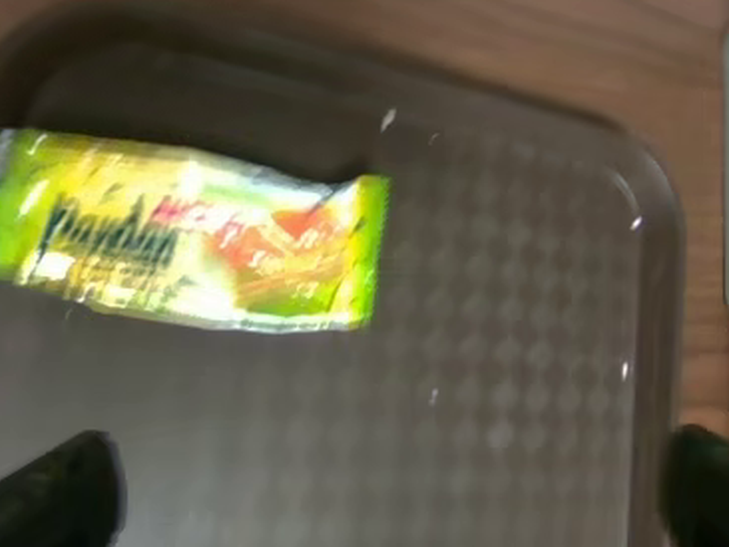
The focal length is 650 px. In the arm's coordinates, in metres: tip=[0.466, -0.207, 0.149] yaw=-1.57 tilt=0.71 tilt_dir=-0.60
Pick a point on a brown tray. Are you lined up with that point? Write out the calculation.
Brown tray: pixel (417, 452)
Spot straight below the gripper: (197, 368)
Error right in the image ≈ 0.089 m
Error up in the image ≈ -0.036 m
Image right, in the arm's axes = (cos(yaw), sin(yaw)) = (cos(-1.57), sin(-1.57)) = (0.001, -1.000)
Image up, in the arm's axes = (-sin(yaw), cos(yaw)) = (1.000, 0.001)
Move = error right × image right + error up × image up = 0.089 × (0.001, -1.000) + (-0.036) × (1.000, 0.001) = (-0.036, -0.089) m
Goal = tip + move = (0.466, -0.207) + (-0.036, -0.089) = (0.430, -0.296) m
Distance to move = √((-0.036)² + (-0.089)²) = 0.096 m
Lined up (within 0.02 m)? 0.096 ≥ 0.02, so no
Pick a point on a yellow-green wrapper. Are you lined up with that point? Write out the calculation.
Yellow-green wrapper: pixel (170, 233)
Spot straight below the gripper: (197, 368)
Error right in the image ≈ -0.013 m
Error up in the image ≈ 0.047 m
Image right, in the arm's axes = (cos(yaw), sin(yaw)) = (cos(-1.57), sin(-1.57)) = (0.001, -1.000)
Image up, in the arm's axes = (-sin(yaw), cos(yaw)) = (1.000, 0.001)
Move = error right × image right + error up × image up = -0.013 × (0.001, -1.000) + 0.047 × (1.000, 0.001) = (0.047, 0.013) m
Goal = tip + move = (0.466, -0.207) + (0.047, 0.013) = (0.513, -0.194) m
Distance to move = √(0.047² + 0.013²) = 0.049 m
Lined up (within 0.02 m)? 0.049 ≥ 0.02, so no
